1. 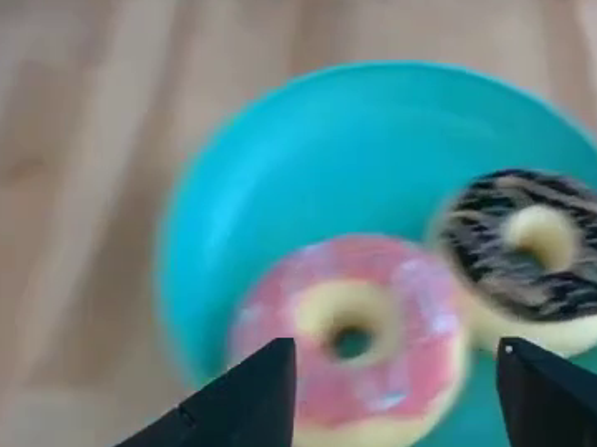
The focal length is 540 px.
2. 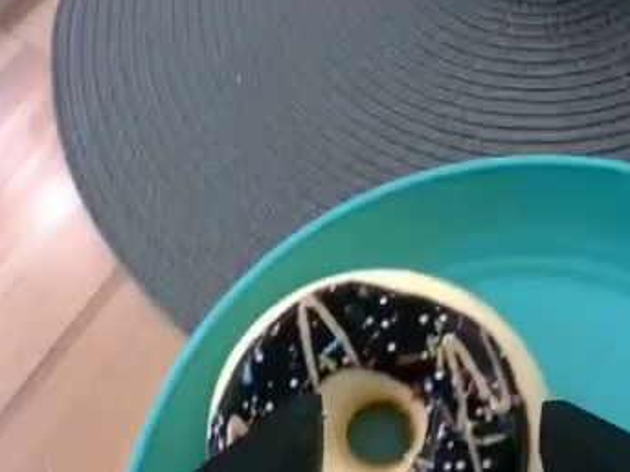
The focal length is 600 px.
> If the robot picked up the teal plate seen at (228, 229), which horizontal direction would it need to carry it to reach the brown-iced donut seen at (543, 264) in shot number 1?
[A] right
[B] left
A
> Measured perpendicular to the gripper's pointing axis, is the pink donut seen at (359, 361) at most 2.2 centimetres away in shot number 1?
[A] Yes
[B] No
B
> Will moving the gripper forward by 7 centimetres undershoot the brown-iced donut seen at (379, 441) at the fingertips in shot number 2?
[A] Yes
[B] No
B
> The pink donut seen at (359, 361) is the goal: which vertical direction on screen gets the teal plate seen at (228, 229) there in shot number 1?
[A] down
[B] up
A
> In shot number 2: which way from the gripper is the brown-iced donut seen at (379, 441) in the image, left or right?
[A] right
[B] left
B
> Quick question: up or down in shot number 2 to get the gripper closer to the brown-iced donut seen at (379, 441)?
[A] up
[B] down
B
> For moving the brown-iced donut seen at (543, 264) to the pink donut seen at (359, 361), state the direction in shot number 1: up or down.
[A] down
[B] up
A
